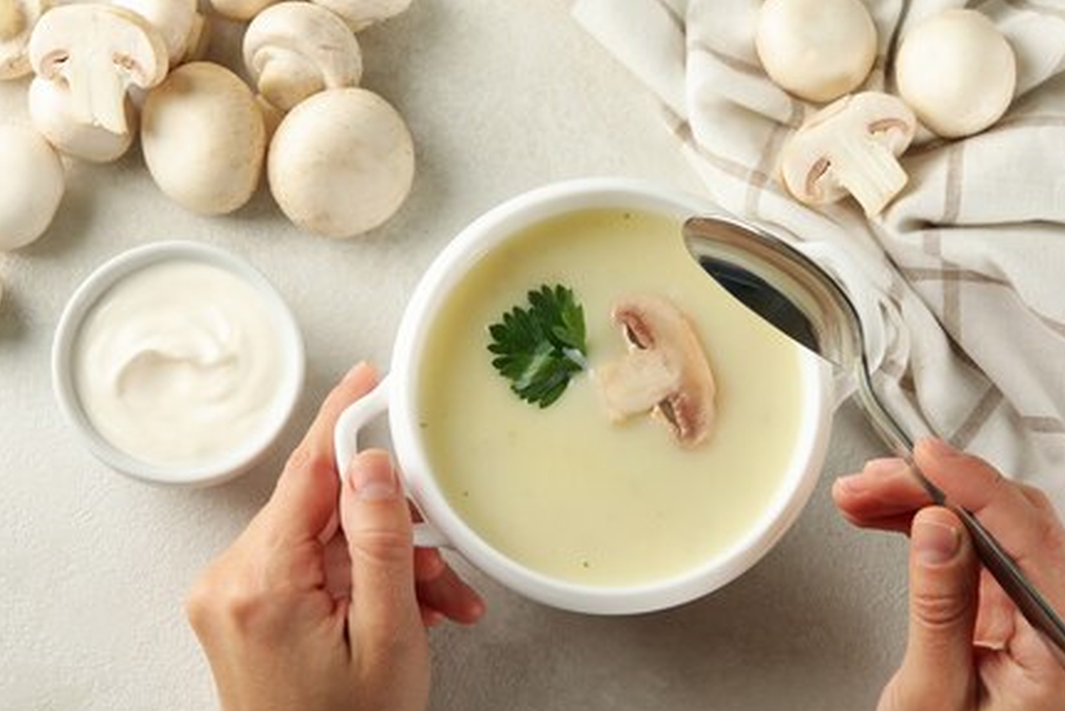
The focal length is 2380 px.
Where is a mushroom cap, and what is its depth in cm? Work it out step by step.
Position in the image: (204, 139)
Edges: (189, 65), (219, 214)
Size in the image = sqrt((219 - 189)^2 + (214 - 65)^2) = 152 px
Real size: about 4.7 cm
Distance = focal length * real size / size in the image = 2380 * 4.7 / 152 = 73.6 cm
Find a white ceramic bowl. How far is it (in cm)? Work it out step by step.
Position in the image: (419, 466)
Edges: (409, 303), (761, 556)
Size in the image = sqrt((761 - 409)^2 + (556 - 303)^2) = 433 px
Real size: about 12.4 cm
Distance = focal length * real size / size in the image = 2380 * 12.4 / 433 = 68.2 cm
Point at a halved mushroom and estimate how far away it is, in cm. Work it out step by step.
Position in the image: (660, 370)
Edges: (630, 298), (692, 447)
Size in the image = sqrt((692 - 630)^2 + (447 - 298)^2) = 161 px
Real size: about 4.6 cm
Distance = focal length * real size / size in the image = 2380 * 4.6 / 161 = 68.0 cm
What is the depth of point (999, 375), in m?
0.737
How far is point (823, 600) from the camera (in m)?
0.766
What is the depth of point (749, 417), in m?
0.689
